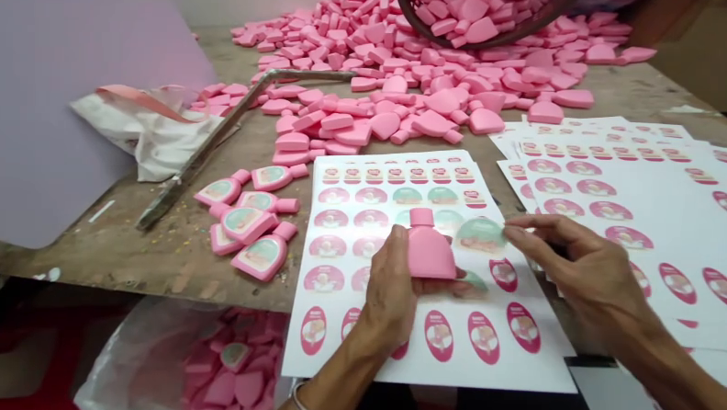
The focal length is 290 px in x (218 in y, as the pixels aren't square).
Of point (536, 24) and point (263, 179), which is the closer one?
point (263, 179)

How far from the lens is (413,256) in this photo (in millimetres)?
308

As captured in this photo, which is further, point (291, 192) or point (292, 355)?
point (291, 192)

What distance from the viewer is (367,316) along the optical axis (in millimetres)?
273

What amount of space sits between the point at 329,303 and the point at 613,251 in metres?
0.262

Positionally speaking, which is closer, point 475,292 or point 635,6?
point 475,292

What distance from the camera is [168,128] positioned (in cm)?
49.7

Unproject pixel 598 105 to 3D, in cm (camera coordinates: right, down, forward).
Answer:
(46.8, -26.3, 55.4)

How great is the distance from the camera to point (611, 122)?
20.34 inches

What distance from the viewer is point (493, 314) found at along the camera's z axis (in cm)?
32.7

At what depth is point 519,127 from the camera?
1.702 feet

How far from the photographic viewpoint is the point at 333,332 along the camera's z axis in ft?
1.063

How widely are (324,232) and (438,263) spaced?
0.148 metres

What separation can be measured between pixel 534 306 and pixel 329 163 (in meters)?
0.335

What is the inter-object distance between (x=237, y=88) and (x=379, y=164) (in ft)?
1.605

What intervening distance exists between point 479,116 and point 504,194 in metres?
0.205

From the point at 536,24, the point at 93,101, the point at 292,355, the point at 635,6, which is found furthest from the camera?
the point at 635,6

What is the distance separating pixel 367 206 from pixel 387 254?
0.126 metres

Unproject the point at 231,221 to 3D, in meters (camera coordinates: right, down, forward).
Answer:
(-0.168, 0.027, 0.370)

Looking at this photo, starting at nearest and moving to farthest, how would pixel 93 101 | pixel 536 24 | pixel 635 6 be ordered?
pixel 93 101 < pixel 536 24 < pixel 635 6

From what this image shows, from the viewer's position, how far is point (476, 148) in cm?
49.6

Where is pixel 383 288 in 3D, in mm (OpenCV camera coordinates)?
(16, 90, 273)

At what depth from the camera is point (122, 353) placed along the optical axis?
1.471ft
